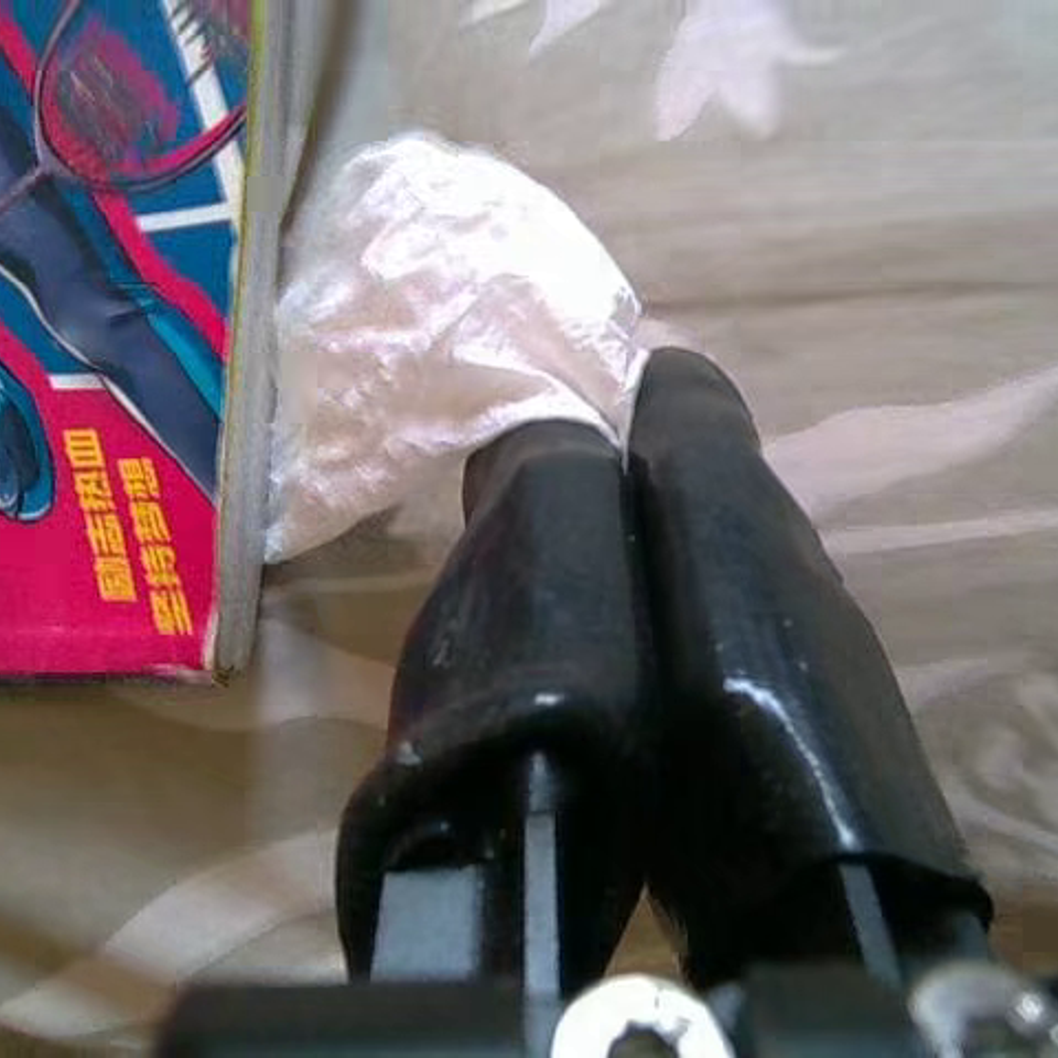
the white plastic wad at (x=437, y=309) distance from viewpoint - 0.100 m
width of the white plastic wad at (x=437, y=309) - 0.044 m
